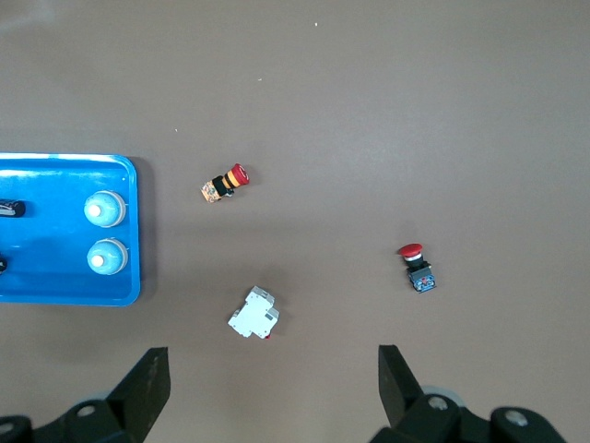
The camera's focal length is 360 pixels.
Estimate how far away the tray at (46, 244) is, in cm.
62.6
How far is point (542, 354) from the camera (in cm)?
63.1
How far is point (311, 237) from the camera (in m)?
0.625
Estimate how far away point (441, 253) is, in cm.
61.8
